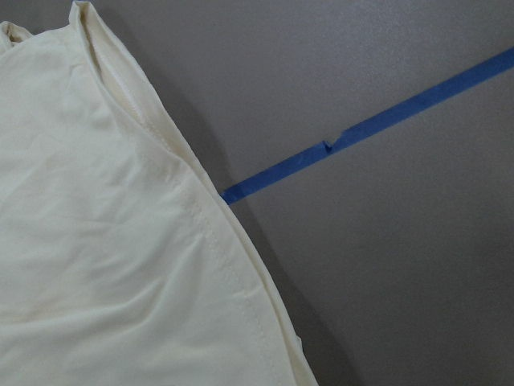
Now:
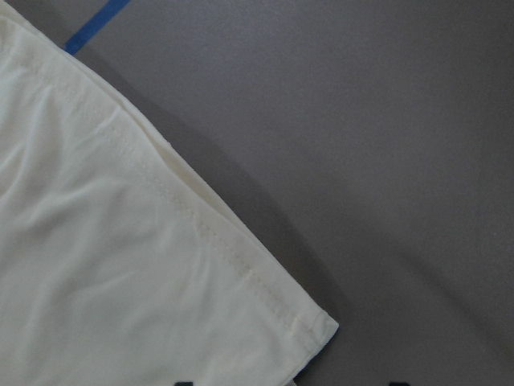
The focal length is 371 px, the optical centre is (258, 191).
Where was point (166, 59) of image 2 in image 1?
[320, 251]
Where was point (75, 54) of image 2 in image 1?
[232, 204]
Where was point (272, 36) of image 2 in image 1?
[441, 271]
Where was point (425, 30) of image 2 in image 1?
out of view
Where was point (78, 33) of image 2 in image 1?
[240, 187]
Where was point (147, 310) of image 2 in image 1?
out of view
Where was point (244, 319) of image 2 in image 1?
out of view
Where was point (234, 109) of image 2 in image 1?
[377, 333]
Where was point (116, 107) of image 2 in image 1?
[259, 283]
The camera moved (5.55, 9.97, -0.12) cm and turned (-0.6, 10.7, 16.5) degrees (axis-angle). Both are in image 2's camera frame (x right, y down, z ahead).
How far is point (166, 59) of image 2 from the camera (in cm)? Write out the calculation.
Same point in image 1: (320, 251)
Lens distortion: small
Corrected for the turn = (320, 251) rotated by (0.6, -10.7, -16.5) degrees = (265, 236)
Disparity in y = 236 − 59 = 177 px
Pixels from centre = 236 − 191 = 45 px
Depth = (focal length × move down − pixels from centre × move ahead) ÷ disparity = (371 × 9.97 − 45 × (-0.12)) ÷ 177 = (3698.87 − (-5.4)) ÷ 177 = 3704.27 ÷ 177 = 20.9 cm
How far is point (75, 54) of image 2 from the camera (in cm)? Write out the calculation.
Same point in image 1: (232, 204)
Lens distortion: small
Corrected for the turn = (232, 204) rotated by (0.6, -10.7, -16.5) degrees = (166, 218)
Disparity in y = 218 − 54 = 164 px
Pixels from centre = 218 − 191 = 27 px
Depth = (focal length × move down − pixels from centre × move ahead) ÷ disparity = (371 × 9.97 − 27 × (-0.12)) ÷ 164 = (3698.87 − (-3.24)) ÷ 164 = 3702.11 ÷ 164 = 22.6 cm
